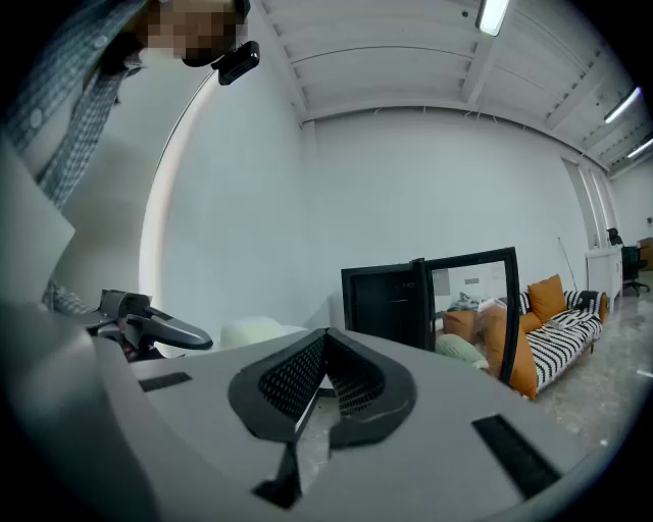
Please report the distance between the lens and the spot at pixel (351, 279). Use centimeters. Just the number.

68.8

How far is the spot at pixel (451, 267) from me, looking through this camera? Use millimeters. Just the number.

497

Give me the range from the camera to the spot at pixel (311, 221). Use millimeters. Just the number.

1260

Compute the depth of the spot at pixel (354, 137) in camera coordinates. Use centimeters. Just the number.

128.4

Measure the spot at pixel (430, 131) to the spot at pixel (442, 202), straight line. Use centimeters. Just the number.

83.8

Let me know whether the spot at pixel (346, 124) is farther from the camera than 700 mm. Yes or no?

yes

